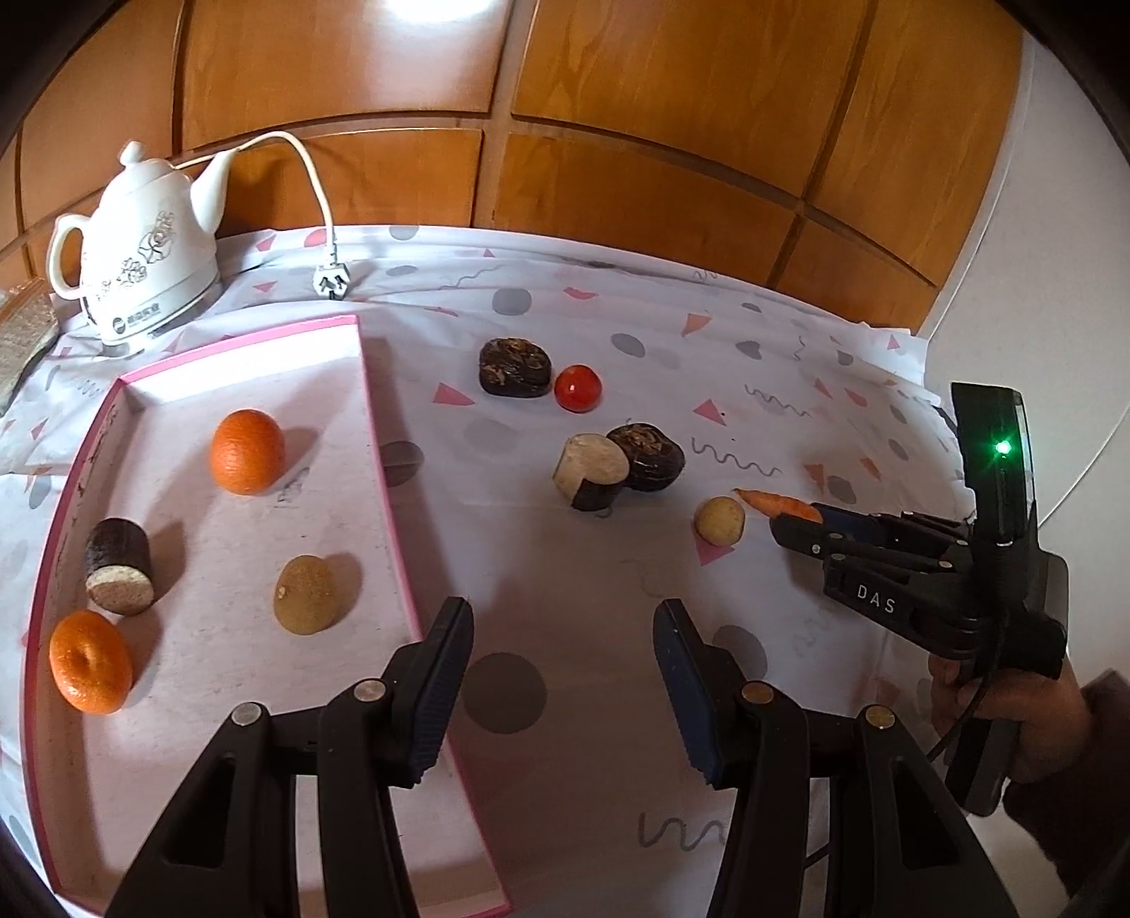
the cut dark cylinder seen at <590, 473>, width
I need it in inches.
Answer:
1.3 inches.
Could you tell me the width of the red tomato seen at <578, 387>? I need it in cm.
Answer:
2.9 centimetres.
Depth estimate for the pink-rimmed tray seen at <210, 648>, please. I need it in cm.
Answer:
11.8 centimetres.
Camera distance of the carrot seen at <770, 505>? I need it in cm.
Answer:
22.7 centimetres.
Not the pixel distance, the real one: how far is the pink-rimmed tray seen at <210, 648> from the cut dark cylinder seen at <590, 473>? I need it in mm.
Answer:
182 millimetres.
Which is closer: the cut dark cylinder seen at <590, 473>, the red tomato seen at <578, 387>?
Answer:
The cut dark cylinder.
